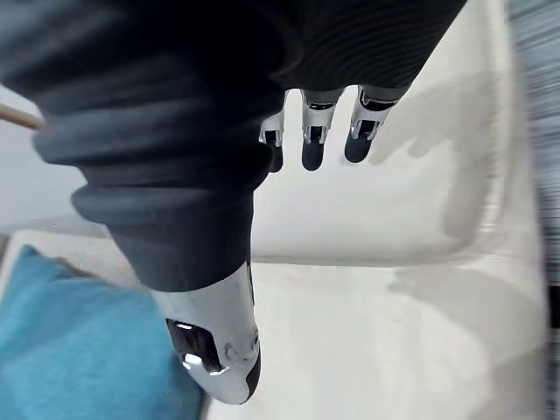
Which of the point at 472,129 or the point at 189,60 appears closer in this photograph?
the point at 189,60

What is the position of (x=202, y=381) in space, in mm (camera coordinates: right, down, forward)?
(-23, 52, 86)

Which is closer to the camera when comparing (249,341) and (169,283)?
(169,283)

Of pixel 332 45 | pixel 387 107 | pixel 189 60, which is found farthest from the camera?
pixel 387 107

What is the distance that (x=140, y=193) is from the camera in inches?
2.15

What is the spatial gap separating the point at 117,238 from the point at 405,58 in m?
0.090

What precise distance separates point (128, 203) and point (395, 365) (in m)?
0.287

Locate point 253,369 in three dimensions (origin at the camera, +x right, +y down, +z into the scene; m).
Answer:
(-0.007, 0.052, 0.093)

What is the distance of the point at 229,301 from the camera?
75 millimetres

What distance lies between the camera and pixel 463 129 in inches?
9.38

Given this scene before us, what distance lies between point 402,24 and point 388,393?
0.299 m

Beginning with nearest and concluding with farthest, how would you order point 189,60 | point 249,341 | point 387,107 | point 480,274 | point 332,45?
point 189,60, point 332,45, point 249,341, point 387,107, point 480,274

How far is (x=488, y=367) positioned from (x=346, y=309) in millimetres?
123

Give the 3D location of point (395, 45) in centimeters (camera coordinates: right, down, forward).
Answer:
(3.1, -4.5, 6.7)

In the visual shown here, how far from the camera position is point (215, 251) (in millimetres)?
65

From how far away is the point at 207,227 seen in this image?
0.198ft

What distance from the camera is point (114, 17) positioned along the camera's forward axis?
0.033 meters

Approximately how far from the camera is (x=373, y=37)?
62mm

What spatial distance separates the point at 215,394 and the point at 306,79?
0.355 ft

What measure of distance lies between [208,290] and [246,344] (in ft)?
0.093

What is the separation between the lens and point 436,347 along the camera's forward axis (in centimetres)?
23.3

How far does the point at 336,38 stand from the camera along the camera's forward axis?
6.0cm

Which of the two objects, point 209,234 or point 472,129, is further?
point 472,129
